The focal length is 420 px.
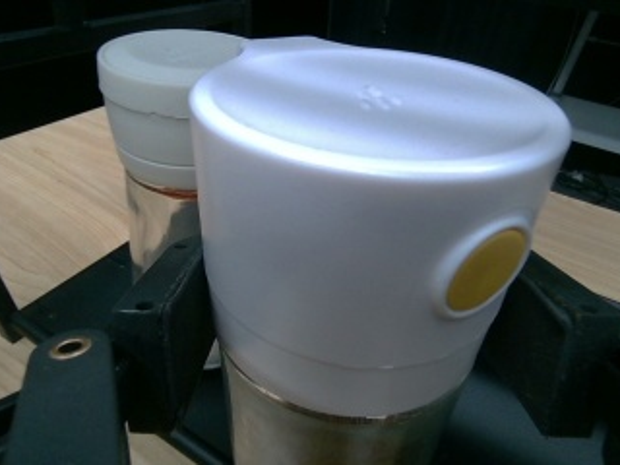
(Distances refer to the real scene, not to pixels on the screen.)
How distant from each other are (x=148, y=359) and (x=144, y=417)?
11 millimetres

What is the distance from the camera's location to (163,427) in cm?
7.0

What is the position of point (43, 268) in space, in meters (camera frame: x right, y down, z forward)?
(-0.163, 0.022, 0.255)

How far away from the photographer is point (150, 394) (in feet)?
0.225

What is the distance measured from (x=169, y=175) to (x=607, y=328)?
0.387 ft

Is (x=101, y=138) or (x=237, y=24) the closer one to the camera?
(x=237, y=24)

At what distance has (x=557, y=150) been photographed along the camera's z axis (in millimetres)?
47

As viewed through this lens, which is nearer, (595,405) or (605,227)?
(595,405)

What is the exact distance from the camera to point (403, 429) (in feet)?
0.222

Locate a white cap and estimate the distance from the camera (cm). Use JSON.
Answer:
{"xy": [372, 223], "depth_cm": 4.3}

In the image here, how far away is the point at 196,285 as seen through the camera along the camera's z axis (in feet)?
0.259

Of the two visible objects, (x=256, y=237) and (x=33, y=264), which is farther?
(x=33, y=264)

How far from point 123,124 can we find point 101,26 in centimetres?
9.9

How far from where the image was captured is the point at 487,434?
186 mm

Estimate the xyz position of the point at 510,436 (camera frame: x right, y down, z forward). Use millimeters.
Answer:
(89, 91, 186)

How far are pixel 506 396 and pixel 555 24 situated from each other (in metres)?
1.769

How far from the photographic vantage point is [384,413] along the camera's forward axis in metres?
0.063

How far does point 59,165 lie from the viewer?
0.351 meters

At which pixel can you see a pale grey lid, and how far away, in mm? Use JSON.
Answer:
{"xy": [163, 92], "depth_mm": 116}
